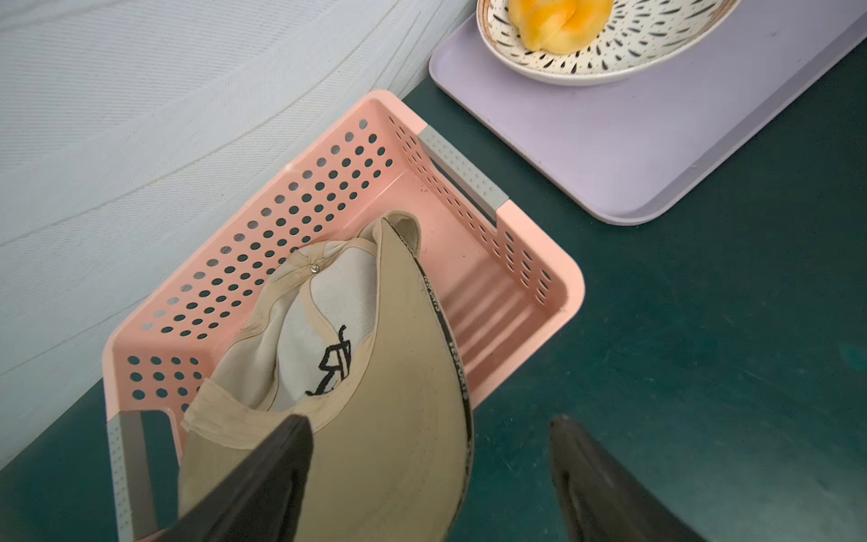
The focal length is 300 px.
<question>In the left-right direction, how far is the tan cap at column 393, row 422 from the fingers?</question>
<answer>Probably 0.7 inches to the left.</answer>
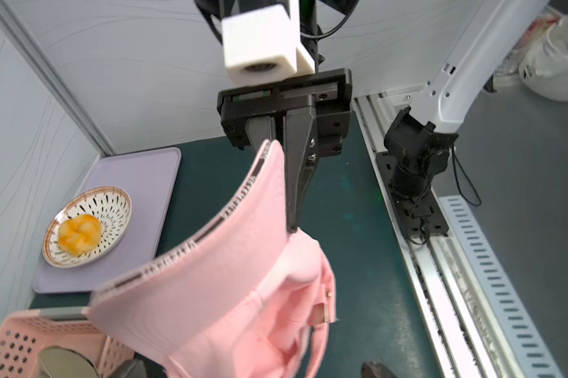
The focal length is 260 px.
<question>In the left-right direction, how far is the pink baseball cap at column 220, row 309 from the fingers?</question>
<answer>Probably 0.7 inches to the left.</answer>
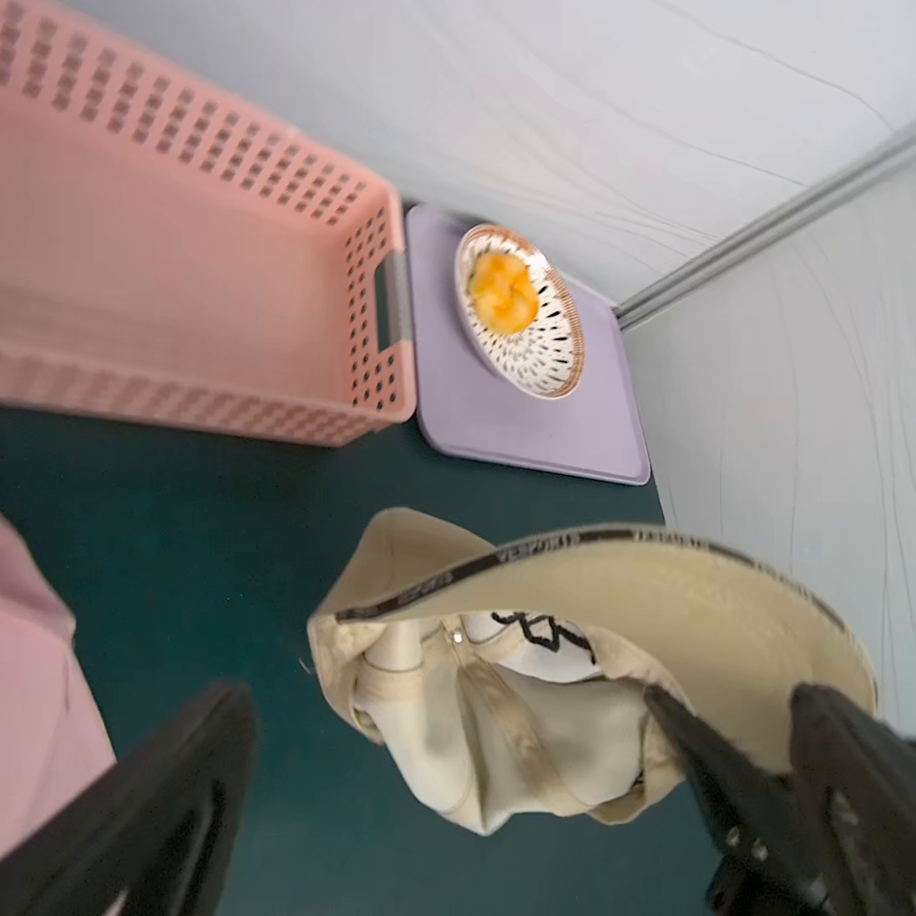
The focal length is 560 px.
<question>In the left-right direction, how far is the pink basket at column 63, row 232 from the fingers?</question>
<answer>Probably 11.6 inches to the left.</answer>
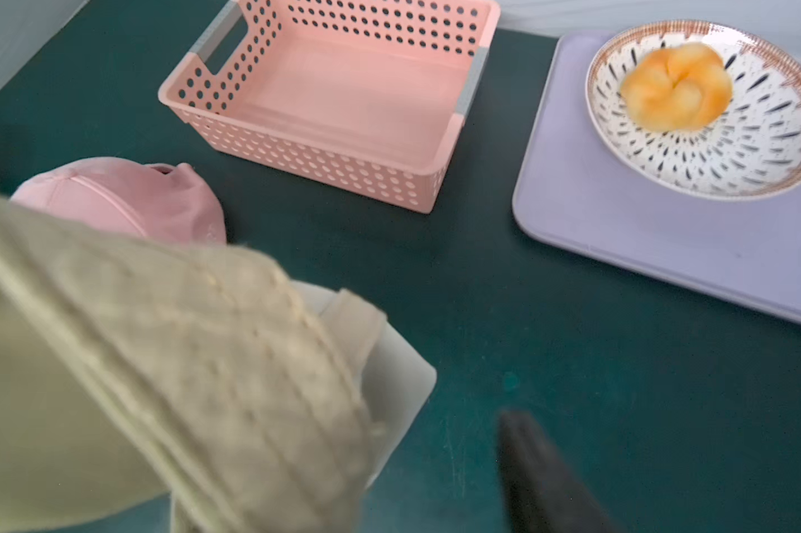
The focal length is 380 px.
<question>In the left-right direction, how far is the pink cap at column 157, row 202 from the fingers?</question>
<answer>Probably 8.1 inches to the left.</answer>
